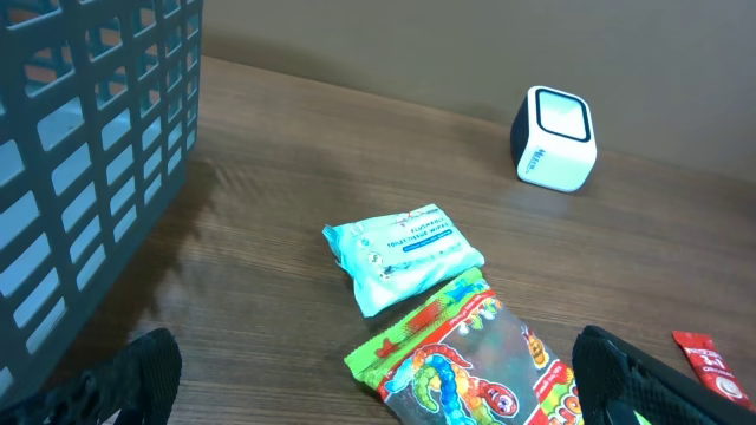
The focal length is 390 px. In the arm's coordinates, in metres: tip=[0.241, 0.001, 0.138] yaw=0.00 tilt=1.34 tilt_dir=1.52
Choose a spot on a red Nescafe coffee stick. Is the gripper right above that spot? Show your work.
Red Nescafe coffee stick: pixel (697, 344)
Going straight down, the gripper lands: below the picture
Error right in the picture ≈ 0.321 m
Error up in the picture ≈ 0.134 m
Picture right, in the arm's axes = (cos(yaw), sin(yaw)) = (cos(0.00), sin(0.00)) = (1.000, 0.000)
Picture up, in the arm's axes = (-sin(yaw), cos(yaw)) = (0.000, 1.000)
Move = error right × picture right + error up × picture up = 0.321 × (1.000, 0.000) + 0.134 × (0.000, 1.000) = (0.321, 0.134) m
Target = tip + move = (0.241, 0.001) + (0.321, 0.134) = (0.562, 0.135) m
Distance to move = √(0.321² + 0.134²) = 0.348 m
Lined up (within 0.02 m)? 0.348 ≥ 0.02, so no
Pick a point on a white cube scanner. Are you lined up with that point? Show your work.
White cube scanner: pixel (552, 137)
Going straight down, the gripper lands: below the picture
Error right in the picture ≈ 0.232 m
Error up in the picture ≈ 0.363 m
Picture right, in the arm's axes = (cos(yaw), sin(yaw)) = (cos(0.00), sin(0.00)) = (1.000, 0.000)
Picture up, in the arm's axes = (-sin(yaw), cos(yaw)) = (0.000, 1.000)
Move = error right × picture right + error up × picture up = 0.232 × (1.000, 0.000) + 0.363 × (0.000, 1.000) = (0.232, 0.363) m
Target = tip + move = (0.241, 0.001) + (0.232, 0.363) = (0.473, 0.364) m
Distance to move = √(0.232² + 0.363²) = 0.431 m
Lined up (within 0.02 m)? 0.431 ≥ 0.02, so no
